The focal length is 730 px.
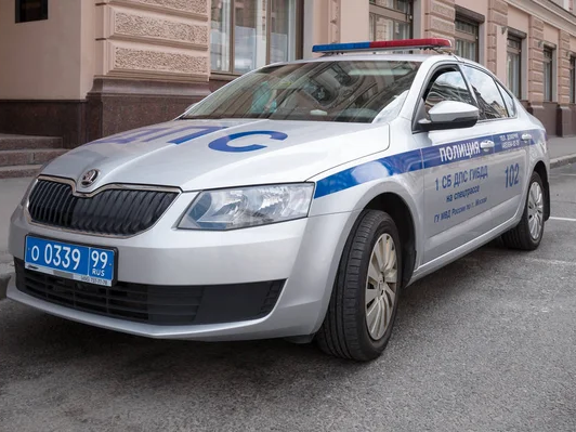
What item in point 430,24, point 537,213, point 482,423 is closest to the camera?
point 482,423

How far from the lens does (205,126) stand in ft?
12.5

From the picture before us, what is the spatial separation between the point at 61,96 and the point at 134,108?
3.24ft

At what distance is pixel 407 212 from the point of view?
3597 mm

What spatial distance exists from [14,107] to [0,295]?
633cm

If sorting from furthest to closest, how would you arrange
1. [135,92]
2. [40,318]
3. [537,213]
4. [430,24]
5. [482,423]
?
[430,24], [135,92], [537,213], [40,318], [482,423]

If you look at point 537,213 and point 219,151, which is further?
point 537,213

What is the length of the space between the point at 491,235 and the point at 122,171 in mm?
2756

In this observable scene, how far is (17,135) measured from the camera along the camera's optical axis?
9508 mm

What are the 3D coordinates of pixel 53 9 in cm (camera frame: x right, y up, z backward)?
(-302, 266, -945)

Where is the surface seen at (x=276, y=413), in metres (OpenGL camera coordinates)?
(-0.04, -0.74, -2.76)

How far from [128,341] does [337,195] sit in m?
1.30

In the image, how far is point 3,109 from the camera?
401 inches

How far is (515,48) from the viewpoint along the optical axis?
24108 mm

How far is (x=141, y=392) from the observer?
2.94 meters

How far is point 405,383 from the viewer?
3.07 metres

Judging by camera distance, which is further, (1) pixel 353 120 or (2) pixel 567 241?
(2) pixel 567 241

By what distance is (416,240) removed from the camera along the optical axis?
144 inches

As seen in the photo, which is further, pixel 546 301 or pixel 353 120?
pixel 546 301

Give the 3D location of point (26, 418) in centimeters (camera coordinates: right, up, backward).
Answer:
(-96, -75, -270)

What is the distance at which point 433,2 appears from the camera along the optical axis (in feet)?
55.7

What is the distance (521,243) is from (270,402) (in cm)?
350

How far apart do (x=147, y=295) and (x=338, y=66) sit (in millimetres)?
2101
